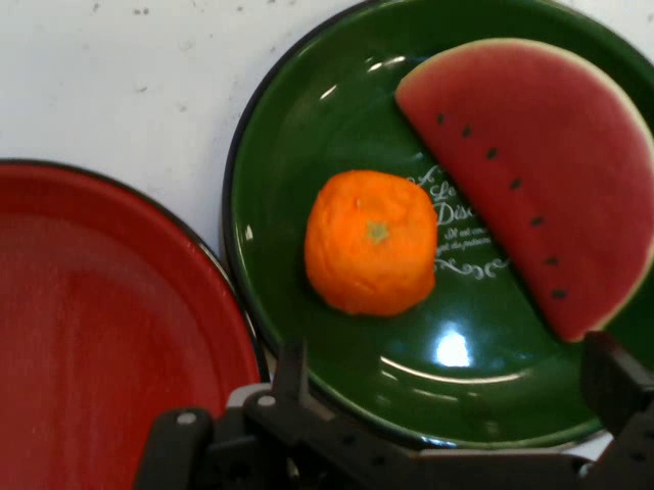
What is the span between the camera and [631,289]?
264mm

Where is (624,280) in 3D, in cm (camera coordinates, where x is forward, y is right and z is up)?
(26.5, 12.6, -1.5)

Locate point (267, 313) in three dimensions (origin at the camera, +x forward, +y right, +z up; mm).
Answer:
(266, -26, -30)

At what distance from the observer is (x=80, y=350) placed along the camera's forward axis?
28.8 cm

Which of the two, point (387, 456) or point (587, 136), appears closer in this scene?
point (387, 456)

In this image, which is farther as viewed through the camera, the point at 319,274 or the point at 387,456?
the point at 319,274

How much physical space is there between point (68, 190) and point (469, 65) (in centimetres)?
19.3

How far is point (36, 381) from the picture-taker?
285mm

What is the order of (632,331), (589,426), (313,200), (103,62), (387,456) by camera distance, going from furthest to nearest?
1. (103,62)
2. (313,200)
3. (632,331)
4. (589,426)
5. (387,456)

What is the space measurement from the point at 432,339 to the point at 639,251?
3.77 inches

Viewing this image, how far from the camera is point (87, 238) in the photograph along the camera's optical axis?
0.290m

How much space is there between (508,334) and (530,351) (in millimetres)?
12

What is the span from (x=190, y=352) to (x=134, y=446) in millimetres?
47

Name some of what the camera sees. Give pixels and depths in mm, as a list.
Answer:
- green plate (297, 113): 315 mm
- orange (370, 242): 255 mm
- watermelon slice (531, 174): 285 mm

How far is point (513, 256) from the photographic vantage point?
296 mm

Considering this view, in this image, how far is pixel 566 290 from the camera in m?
0.279

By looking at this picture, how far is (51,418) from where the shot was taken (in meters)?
0.280

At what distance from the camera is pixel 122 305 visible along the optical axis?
0.289 meters
